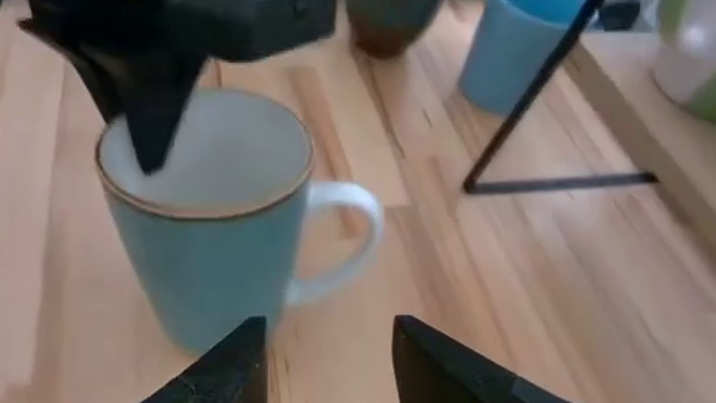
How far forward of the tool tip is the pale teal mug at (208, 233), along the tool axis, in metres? 0.084 metres.
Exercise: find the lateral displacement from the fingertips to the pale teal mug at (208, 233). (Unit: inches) 1.7 inches left.
